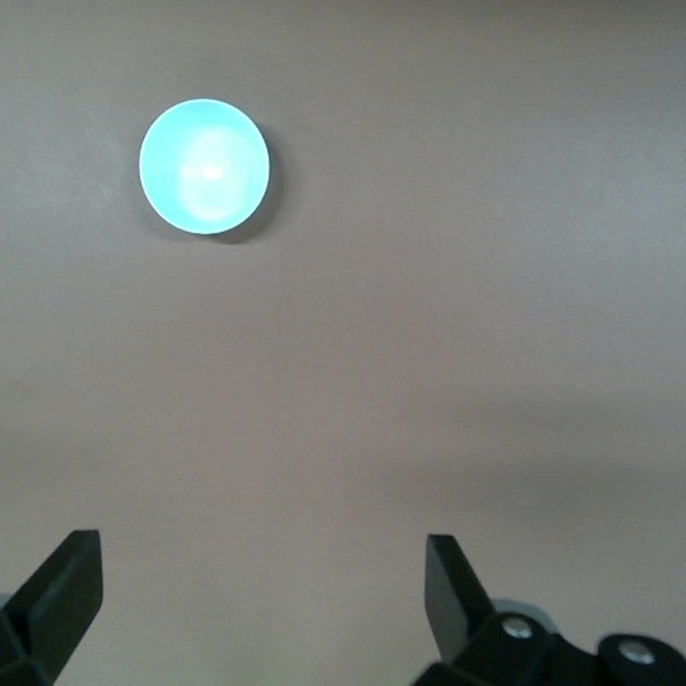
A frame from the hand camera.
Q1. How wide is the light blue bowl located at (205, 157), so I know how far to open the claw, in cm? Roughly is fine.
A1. About 12 cm across.

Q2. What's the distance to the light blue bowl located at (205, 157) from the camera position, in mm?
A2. I'd estimate 535 mm.

